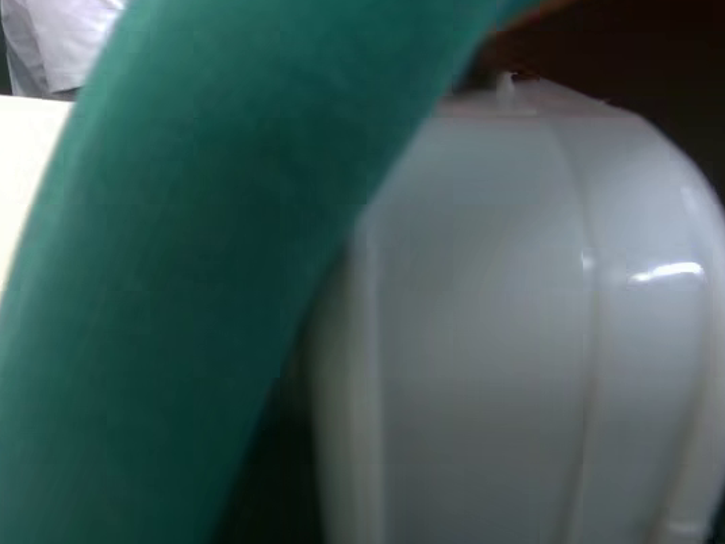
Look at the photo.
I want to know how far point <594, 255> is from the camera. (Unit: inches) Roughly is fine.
approximately 3 inches
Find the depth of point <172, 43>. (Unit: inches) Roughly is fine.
approximately 2 inches
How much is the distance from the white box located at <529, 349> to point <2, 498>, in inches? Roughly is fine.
approximately 2 inches
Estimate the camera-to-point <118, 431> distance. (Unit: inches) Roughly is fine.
approximately 3 inches
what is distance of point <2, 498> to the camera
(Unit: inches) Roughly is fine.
approximately 2 inches
